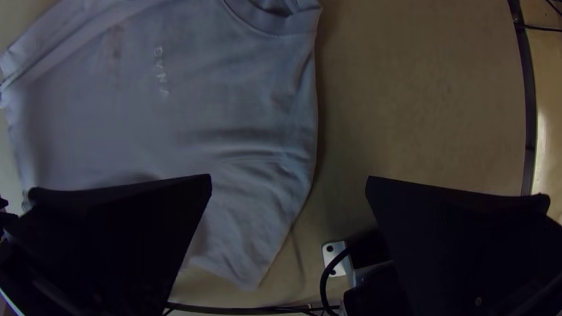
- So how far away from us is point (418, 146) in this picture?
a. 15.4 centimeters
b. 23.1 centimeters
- b
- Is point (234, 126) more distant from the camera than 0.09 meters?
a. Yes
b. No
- a
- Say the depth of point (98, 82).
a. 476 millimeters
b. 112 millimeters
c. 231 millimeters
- c
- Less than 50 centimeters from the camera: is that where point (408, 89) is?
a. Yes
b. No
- a
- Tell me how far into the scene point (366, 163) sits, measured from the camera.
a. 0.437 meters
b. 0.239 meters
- b
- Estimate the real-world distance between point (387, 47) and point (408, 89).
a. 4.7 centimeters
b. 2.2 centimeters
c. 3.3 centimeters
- a
